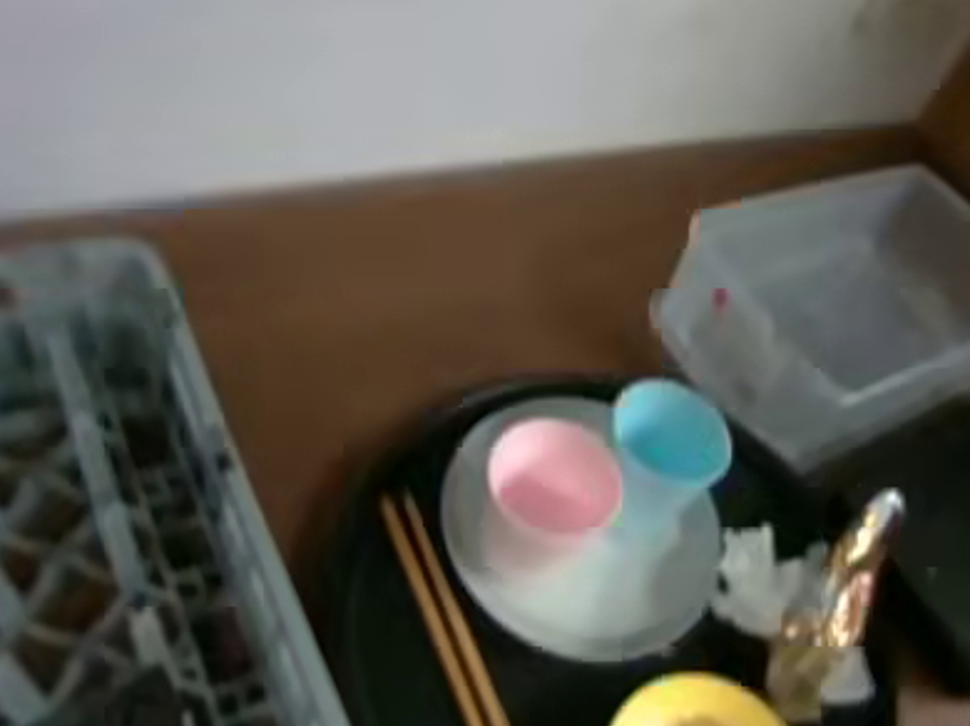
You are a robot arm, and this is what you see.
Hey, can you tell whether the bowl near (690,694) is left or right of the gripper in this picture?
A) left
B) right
B)
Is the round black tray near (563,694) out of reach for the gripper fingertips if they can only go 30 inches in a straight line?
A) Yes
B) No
B)
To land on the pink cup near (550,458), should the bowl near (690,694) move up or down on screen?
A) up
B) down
A)
